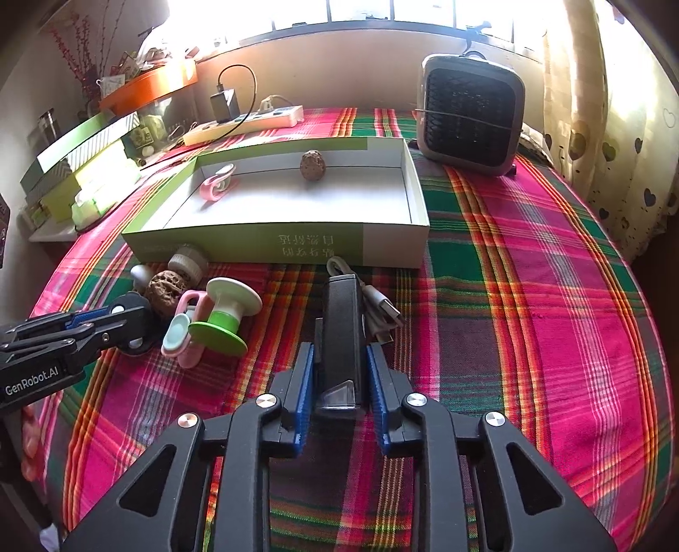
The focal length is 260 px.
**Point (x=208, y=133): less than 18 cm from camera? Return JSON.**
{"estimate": false}

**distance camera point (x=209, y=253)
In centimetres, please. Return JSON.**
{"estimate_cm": 16.9}

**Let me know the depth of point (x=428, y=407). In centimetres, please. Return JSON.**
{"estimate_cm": 7.3}

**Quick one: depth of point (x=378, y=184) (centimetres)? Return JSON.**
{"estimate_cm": 22.8}

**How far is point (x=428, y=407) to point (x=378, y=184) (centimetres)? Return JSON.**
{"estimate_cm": 20.4}

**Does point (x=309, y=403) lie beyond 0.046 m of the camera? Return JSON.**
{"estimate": true}

